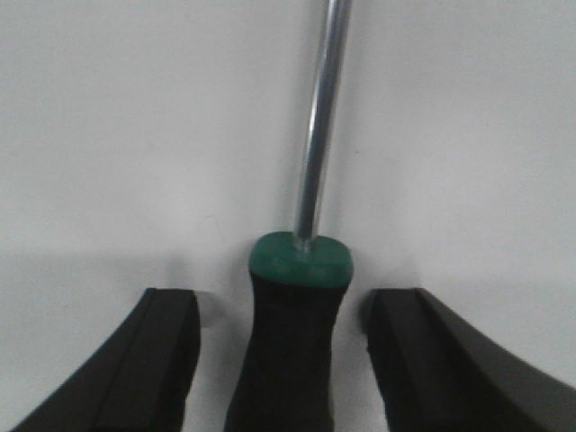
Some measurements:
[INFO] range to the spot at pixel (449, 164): 114 mm.
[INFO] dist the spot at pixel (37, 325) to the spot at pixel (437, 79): 133 mm.
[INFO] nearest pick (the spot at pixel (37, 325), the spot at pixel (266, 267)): The spot at pixel (266, 267).
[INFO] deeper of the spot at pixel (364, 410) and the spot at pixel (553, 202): The spot at pixel (364, 410).
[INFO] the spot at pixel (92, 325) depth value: 135 mm.
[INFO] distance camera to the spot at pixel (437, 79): 108 mm.
